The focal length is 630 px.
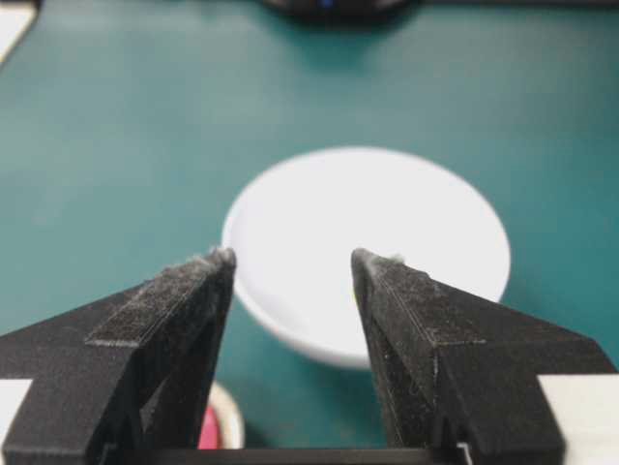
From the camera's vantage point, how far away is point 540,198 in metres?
0.465

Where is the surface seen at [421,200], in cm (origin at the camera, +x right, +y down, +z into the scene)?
(7.3, -2.6, 39.9)

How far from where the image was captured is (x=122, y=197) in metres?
0.459

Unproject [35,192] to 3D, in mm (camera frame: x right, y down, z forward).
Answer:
(-199, -36, 462)

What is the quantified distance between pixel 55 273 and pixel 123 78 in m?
0.242

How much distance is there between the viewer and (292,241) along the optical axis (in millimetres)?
390

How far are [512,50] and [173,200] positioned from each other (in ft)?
1.243

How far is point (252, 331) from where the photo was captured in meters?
0.375

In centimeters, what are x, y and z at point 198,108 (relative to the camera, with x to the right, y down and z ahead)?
(-9.2, -11.4, 54.3)

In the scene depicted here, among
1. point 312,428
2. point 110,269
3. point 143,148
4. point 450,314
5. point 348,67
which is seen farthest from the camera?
point 348,67

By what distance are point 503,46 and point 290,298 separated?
15.78 inches

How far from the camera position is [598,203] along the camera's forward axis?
46.1cm

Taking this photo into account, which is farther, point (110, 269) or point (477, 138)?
point (477, 138)

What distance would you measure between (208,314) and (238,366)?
23.8 centimetres

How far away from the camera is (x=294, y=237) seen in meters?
0.392

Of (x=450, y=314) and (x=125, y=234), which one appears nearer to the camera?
(x=450, y=314)

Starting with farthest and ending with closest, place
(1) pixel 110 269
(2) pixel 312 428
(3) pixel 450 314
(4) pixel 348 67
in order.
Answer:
(4) pixel 348 67 → (1) pixel 110 269 → (2) pixel 312 428 → (3) pixel 450 314

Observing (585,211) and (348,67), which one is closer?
(585,211)

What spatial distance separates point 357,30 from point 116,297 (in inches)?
23.29

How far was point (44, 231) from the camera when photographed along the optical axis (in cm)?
43.2

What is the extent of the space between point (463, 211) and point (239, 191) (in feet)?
0.553

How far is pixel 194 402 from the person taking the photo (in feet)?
0.398

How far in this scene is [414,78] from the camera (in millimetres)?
583
